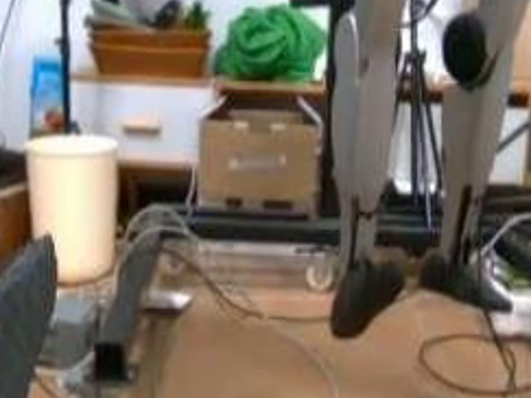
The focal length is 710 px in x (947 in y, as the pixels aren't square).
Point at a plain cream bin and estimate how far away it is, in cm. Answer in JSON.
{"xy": [71, 165], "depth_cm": 180.3}
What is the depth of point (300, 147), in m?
2.107
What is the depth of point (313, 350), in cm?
159.9
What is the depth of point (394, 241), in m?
1.911
